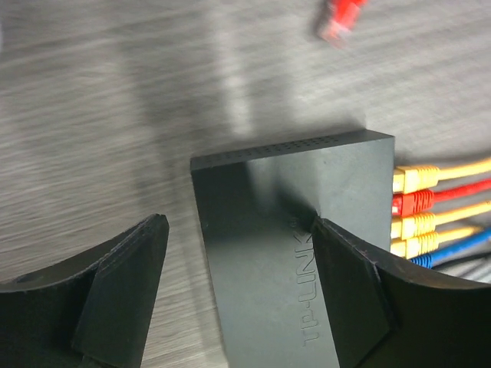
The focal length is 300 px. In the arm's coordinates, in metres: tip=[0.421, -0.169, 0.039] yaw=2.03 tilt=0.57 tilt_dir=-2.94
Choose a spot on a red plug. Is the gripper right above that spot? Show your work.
Red plug: at (336, 23)
Going straight down, the gripper lands at: (239, 222)
Gap right in the image ≈ 0.049 m
Gap up in the image ≈ 0.093 m
Image right, in the arm's axes = (cos(yaw), sin(yaw)) = (cos(2.03), sin(2.03)) = (-0.443, 0.896)
Image up, in the arm's axes = (-sin(yaw), cos(yaw)) = (-0.896, -0.443)
Move = gap right × image right + gap up × image up = 0.049 × (-0.443, 0.896) + 0.093 × (-0.896, -0.443) = (-0.105, 0.003) m
Target = tip + move = (0.421, -0.169) + (-0.105, 0.003) = (0.316, -0.166) m
Distance to move = √((-0.105)² + 0.003²) = 0.105 m
Lined up (within 0.02 m)? 0.105 ≥ 0.02, so no
